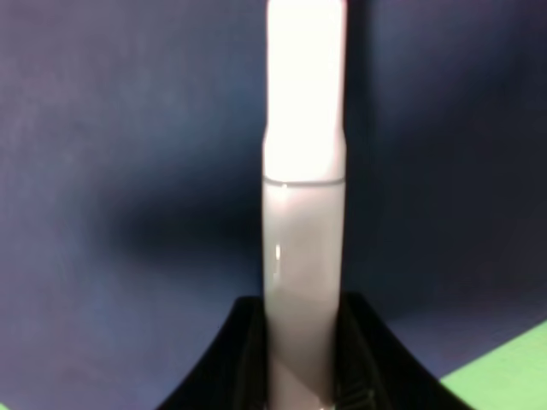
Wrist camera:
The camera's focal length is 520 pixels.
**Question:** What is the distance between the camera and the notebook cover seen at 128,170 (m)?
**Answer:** 0.123 m or so.

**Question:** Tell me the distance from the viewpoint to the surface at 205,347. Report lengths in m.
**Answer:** It's roughly 0.146 m from the lens.

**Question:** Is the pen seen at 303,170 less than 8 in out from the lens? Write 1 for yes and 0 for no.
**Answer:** 1

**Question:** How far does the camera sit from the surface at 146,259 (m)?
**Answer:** It's roughly 0.134 m from the lens.

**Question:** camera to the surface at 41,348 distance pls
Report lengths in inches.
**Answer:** 5.7 in, roughly.

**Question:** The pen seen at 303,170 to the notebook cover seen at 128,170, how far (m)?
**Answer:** approx 0.048 m

